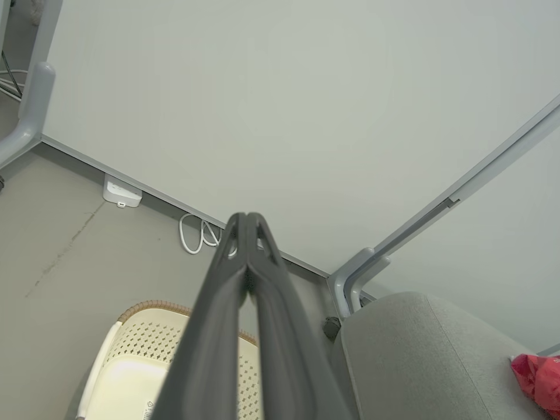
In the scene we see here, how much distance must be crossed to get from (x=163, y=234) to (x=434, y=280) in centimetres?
89.5

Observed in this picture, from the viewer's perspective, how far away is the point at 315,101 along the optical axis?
618mm

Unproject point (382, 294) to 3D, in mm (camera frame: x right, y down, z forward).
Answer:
(362, 299, 1055)

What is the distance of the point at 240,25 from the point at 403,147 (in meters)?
0.46

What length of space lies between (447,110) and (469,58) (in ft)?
0.36

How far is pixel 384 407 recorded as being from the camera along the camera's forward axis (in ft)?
1.80

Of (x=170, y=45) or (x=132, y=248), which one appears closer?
(x=170, y=45)

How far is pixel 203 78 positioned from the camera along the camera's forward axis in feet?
1.85

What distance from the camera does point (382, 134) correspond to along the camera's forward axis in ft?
2.23

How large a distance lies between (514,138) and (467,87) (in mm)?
207

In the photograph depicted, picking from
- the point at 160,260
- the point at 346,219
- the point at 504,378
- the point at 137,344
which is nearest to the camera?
the point at 137,344

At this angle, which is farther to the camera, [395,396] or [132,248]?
[132,248]

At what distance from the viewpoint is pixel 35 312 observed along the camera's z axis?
0.44 metres

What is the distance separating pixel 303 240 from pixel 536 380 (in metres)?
0.55

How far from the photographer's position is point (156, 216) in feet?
2.50

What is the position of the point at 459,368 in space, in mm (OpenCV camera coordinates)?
(306, 272, 511)

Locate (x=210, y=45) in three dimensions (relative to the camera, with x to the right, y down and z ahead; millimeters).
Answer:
(-135, -319, 531)

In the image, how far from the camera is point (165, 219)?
773 mm

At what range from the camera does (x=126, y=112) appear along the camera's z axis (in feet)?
1.93

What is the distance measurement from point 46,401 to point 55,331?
106 millimetres

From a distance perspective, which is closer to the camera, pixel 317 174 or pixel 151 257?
pixel 151 257

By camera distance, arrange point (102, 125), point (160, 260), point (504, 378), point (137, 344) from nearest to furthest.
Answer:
point (137, 344)
point (504, 378)
point (102, 125)
point (160, 260)

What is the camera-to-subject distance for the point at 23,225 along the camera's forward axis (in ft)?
1.68
